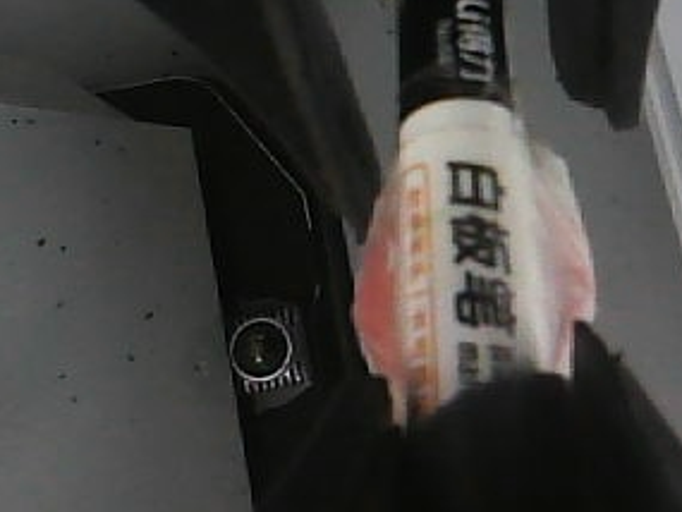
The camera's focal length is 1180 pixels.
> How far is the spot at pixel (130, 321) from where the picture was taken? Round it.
82 cm
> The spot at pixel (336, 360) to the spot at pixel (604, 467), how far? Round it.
96 cm
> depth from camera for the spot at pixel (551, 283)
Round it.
14 cm
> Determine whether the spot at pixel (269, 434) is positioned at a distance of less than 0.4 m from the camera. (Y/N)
N
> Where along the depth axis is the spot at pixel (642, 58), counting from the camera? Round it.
17 cm
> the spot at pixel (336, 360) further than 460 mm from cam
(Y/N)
Y
